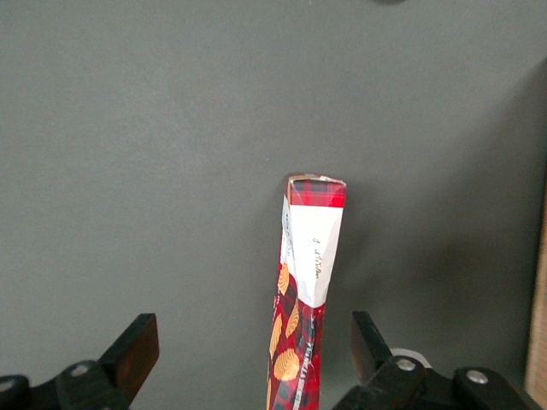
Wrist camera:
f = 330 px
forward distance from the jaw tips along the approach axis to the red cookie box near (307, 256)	7.5 cm.
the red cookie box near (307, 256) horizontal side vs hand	Right.
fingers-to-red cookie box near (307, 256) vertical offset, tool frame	0.6 cm up.
